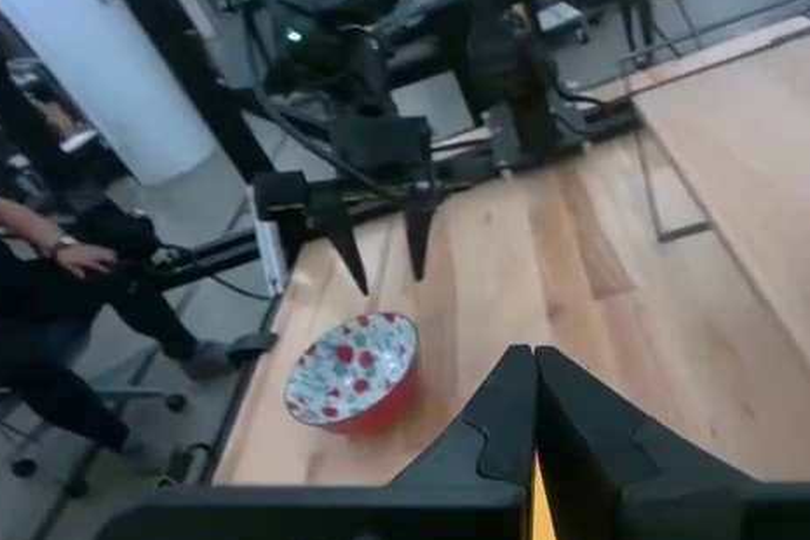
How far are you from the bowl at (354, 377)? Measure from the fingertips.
About 431mm.

